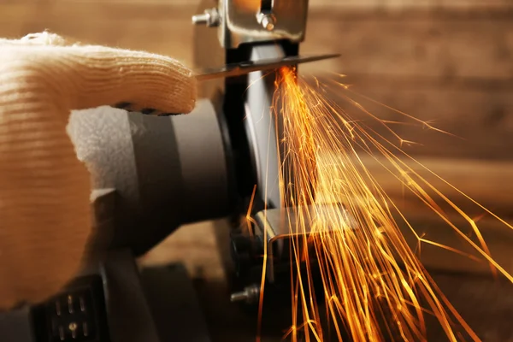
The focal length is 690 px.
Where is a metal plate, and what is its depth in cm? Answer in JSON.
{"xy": [257, 66], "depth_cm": 29.6}
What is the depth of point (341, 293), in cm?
31.4
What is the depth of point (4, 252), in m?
0.222
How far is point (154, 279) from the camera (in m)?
0.369
